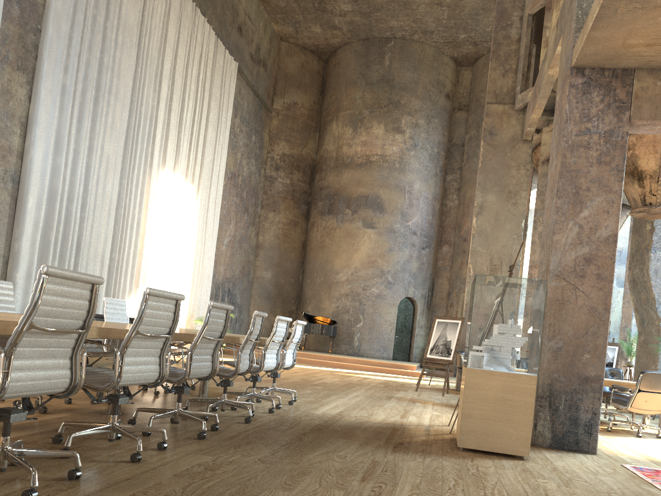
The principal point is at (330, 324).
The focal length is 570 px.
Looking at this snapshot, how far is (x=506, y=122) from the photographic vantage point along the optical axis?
12658 mm

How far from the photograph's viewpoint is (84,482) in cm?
282

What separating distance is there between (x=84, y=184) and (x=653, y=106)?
30.5ft

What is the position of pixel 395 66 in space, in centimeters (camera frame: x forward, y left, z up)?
(1983, -227, 903)

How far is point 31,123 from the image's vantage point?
9249 millimetres

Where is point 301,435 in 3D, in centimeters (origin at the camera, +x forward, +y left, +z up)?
(481, 24, -94)

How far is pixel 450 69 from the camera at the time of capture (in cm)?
2077

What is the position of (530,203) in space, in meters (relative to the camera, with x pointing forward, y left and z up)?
(16.16, -5.71, 3.45)

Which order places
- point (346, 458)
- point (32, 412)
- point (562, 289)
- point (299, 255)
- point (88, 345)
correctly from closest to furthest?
point (32, 412) < point (346, 458) < point (562, 289) < point (88, 345) < point (299, 255)

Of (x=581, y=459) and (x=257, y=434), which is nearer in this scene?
(x=257, y=434)

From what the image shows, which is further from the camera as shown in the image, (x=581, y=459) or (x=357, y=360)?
(x=357, y=360)

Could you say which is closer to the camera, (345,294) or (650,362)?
(650,362)

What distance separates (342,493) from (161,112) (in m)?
12.0

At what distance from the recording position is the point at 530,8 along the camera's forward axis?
12.4 meters

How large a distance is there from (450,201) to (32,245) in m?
15.4

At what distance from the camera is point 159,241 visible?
13.5m

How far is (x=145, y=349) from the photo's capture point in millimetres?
3529

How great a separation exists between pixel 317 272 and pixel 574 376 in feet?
50.5

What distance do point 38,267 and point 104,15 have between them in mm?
5013

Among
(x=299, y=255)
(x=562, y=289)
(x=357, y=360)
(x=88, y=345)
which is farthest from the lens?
(x=299, y=255)

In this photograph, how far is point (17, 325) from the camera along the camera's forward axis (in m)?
2.60

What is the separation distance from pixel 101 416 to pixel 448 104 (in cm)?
1945

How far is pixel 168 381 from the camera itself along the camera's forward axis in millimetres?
4116
